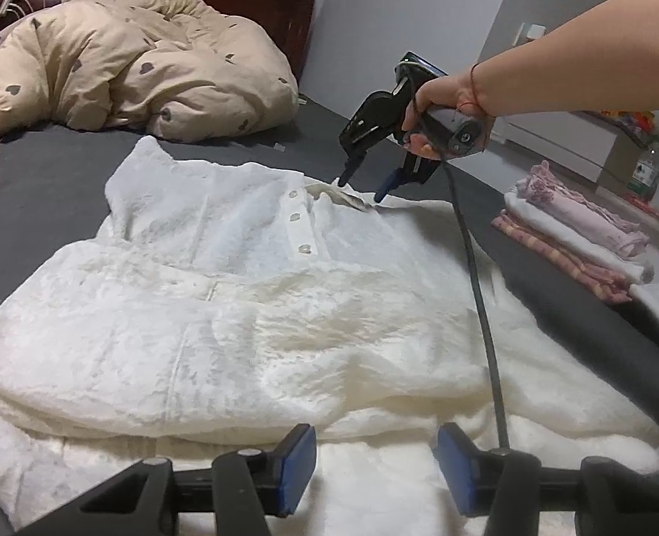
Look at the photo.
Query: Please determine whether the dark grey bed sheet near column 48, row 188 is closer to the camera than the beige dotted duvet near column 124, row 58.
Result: yep
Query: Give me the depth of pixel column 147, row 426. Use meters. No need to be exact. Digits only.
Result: 0.15
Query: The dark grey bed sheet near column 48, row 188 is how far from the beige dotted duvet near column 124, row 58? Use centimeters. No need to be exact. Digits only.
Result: 34
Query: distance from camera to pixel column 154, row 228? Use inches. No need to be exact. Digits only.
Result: 14
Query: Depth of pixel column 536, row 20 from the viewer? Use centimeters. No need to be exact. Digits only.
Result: 109
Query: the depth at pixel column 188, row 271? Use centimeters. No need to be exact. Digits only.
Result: 24
